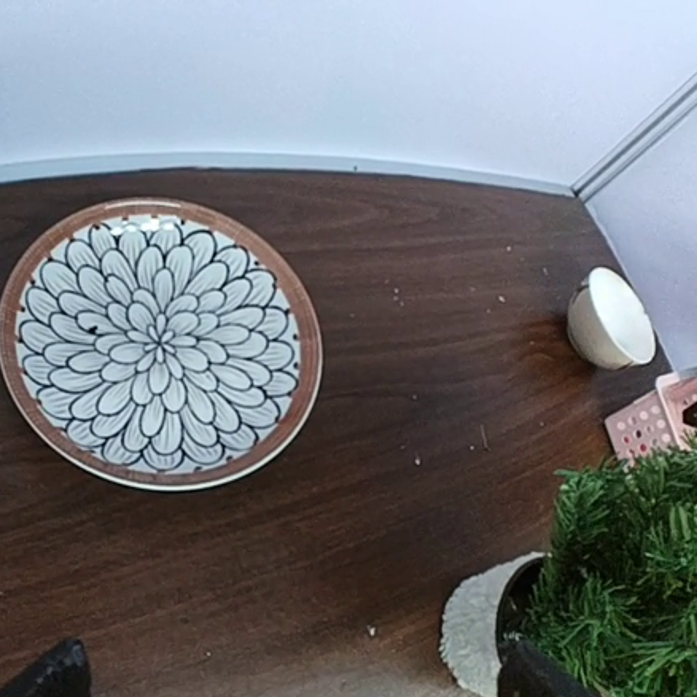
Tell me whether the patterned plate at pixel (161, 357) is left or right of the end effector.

left

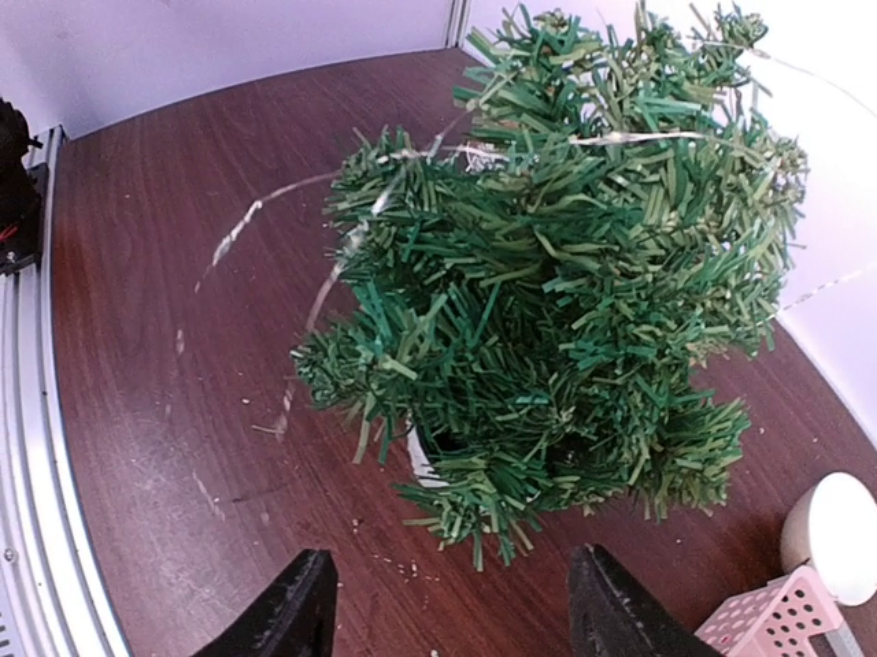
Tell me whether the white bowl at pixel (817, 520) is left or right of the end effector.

right

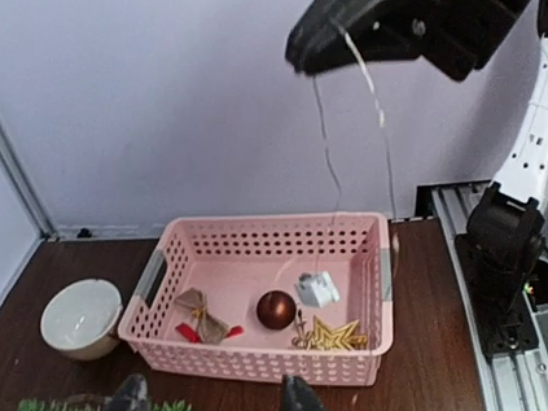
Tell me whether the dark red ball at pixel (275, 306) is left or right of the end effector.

right

